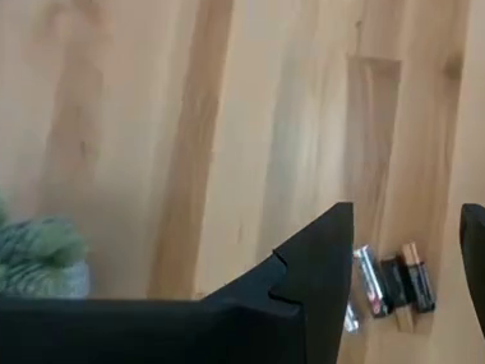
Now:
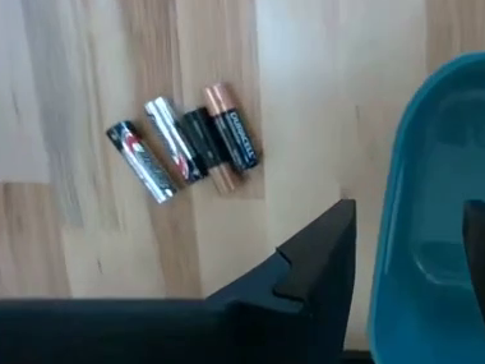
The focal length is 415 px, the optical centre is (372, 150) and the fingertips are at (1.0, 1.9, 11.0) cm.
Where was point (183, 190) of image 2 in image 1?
[366, 323]
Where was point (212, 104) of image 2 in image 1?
[408, 256]
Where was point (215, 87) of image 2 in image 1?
[412, 243]
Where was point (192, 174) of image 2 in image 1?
[382, 310]
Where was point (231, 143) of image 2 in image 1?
[419, 289]
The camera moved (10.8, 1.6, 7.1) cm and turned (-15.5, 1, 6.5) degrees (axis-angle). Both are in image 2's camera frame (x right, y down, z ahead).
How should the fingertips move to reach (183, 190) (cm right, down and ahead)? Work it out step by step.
Same point in image 1: (366, 323)
Lens distortion: small
With the camera's turn undone = (366, 323) rotated by (15.5, -1, -6.5) degrees = (372, 202)
Parallax in x = 372 - 183 = 189 px
Pixels from centre = 372 - 372 = 0 px
Depth = (focal length * move right - pixels from centre * move ahead) / parallax = (415 * 10.8 - 0 * 7.1) / 189 = (4482 - 0) / 189 = 4482 / 189 = 23.7 cm
Right of the camera = (x - centre x) * depth / focal length = (183 - 372) * 23.7 / 415 = -10.8 cm
Down from the camera = (y - centre y) * depth / focal length = (190 - 150) * 23.7 / 415 = 2.3 cm
From the fingertips = (right, down, depth) - fingertips = (-10.8, 2.3, 23.7) - (1.0, 1.9, 11.0) = (-11.8, 0.4, 12.7) cm
Between the fingers? no
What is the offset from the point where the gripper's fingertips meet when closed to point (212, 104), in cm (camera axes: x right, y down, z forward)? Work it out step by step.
Same point in image 1: (408, 256)
Lens distortion: small
With the camera's turn undone = (408, 256) rotated by (15.5, -1, -6.5) degrees = (405, 138)
Parallax in x = 405 - 212 = 193 px
Pixels from centre = 405 - 372 = 33 px
Depth = (focal length * move right - pixels from centre * move ahead) / parallax = (415 * 10.8 - 33 * 7.1) / 193 = (4482 - 234.3) / 193 = 4247.7 / 193 = 22.0 cm
Right of the camera = (x - centre x) * depth / focal length = (212 - 372) * 22.0 / 415 = -8.5 cm
Down from the camera = (y - centre y) * depth / focal length = (104 - 150) * 22.0 / 415 = -2.4 cm
From the fingertips = (right, down, depth) - fingertips = (-8.5, -2.4, 22.0) - (1.0, 1.9, 11.0) = (-9.5, -4.3, 11.0) cm
Between the fingers? no
